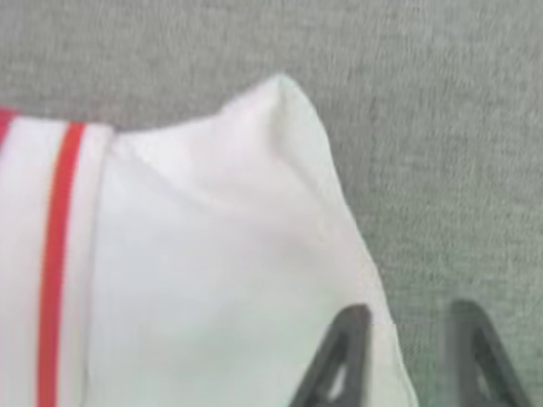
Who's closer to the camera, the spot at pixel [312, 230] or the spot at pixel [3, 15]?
the spot at pixel [312, 230]
